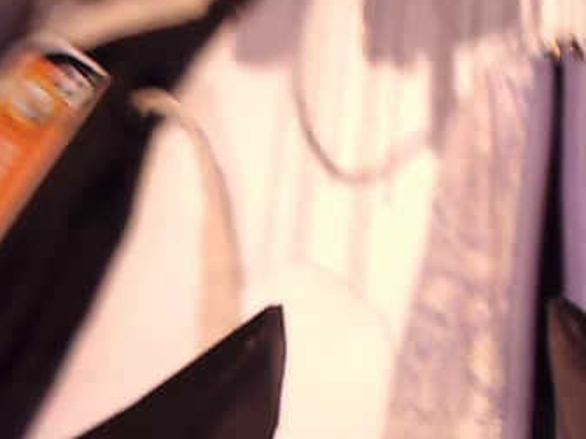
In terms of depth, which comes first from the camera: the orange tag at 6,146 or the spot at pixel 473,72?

the spot at pixel 473,72

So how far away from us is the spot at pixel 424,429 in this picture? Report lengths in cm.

25.9 centimeters

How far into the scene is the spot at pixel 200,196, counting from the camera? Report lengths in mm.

338 millimeters

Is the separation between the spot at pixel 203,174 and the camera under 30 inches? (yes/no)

yes

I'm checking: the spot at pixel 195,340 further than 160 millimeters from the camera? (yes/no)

yes

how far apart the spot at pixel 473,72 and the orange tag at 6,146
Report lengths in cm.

21.6 centimeters

